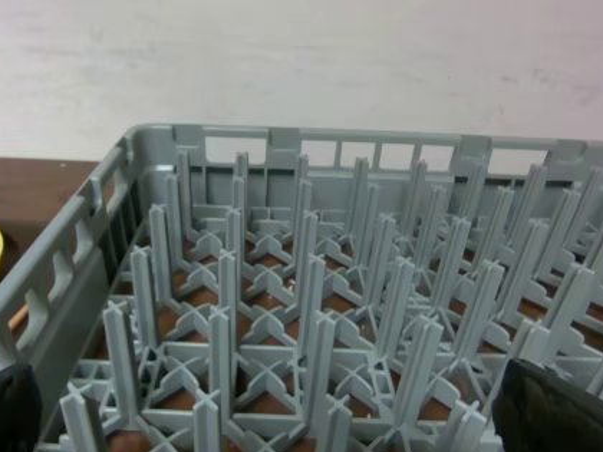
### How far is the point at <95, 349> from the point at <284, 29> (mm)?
It's about 413 millimeters.

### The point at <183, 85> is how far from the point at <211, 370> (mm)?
approx 419 millimeters

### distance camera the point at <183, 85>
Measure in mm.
It's 568 millimeters away.

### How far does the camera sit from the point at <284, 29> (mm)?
About 546 millimeters.

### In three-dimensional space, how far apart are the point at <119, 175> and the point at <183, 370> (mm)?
Just about 182 millimeters.

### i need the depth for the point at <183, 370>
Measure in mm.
285 millimeters from the camera.

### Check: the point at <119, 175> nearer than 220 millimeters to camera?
no

